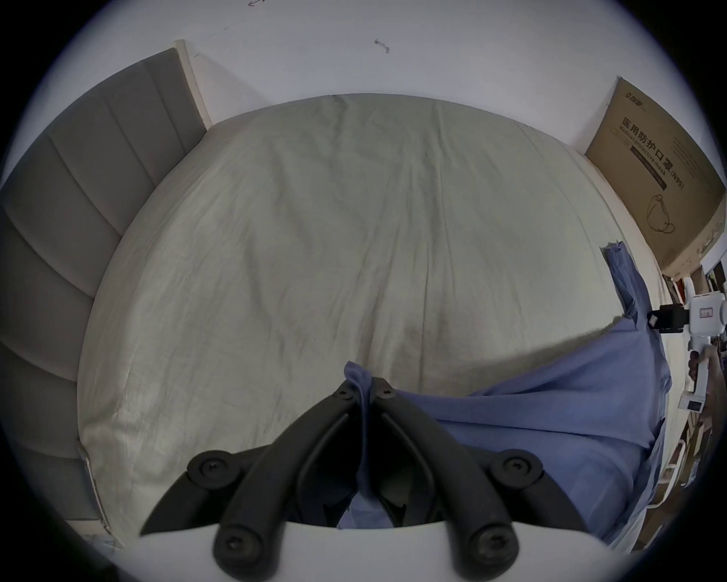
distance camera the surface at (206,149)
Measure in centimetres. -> 35.0 cm
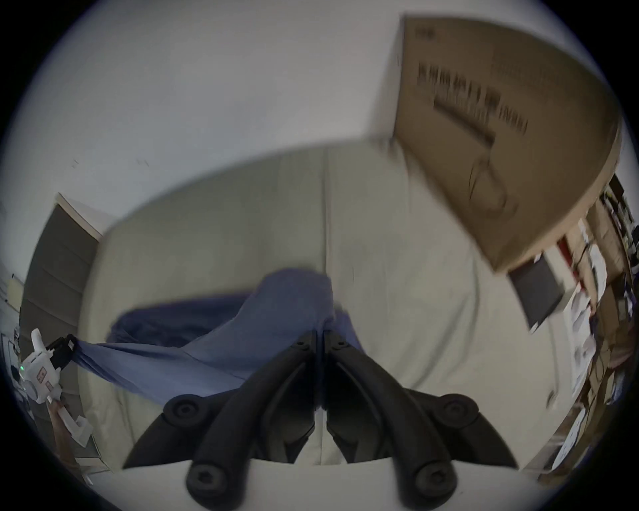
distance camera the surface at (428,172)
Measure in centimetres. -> 45.7 cm
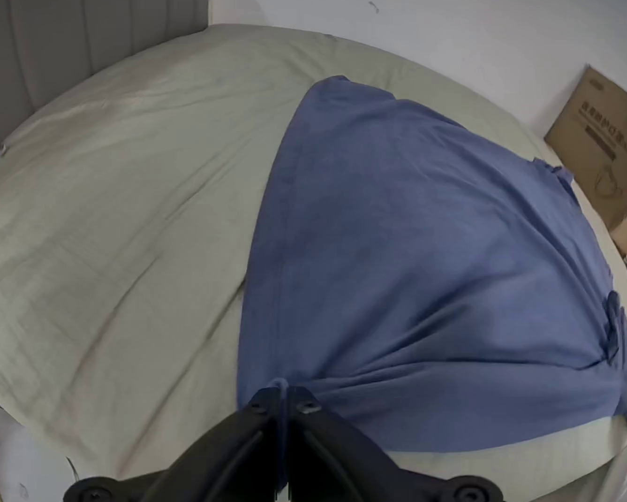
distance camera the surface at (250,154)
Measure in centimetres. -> 21.8 cm
